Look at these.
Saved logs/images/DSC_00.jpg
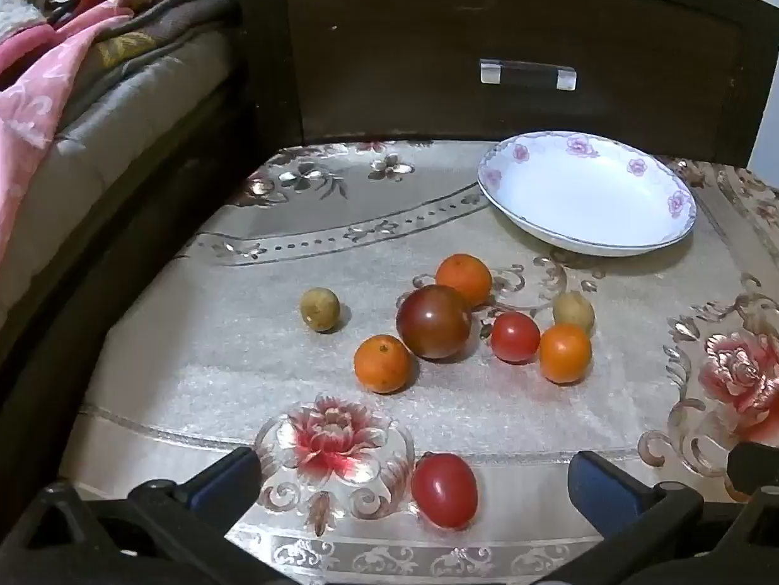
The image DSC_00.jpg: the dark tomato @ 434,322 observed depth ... 25.0cm.
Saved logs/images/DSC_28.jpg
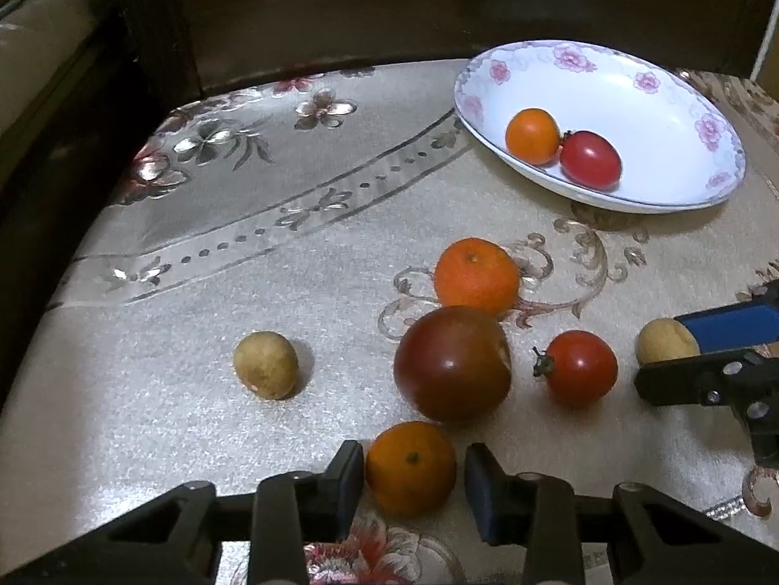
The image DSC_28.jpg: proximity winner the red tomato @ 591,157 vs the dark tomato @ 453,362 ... The dark tomato.
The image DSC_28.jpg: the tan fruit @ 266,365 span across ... 2.8cm.
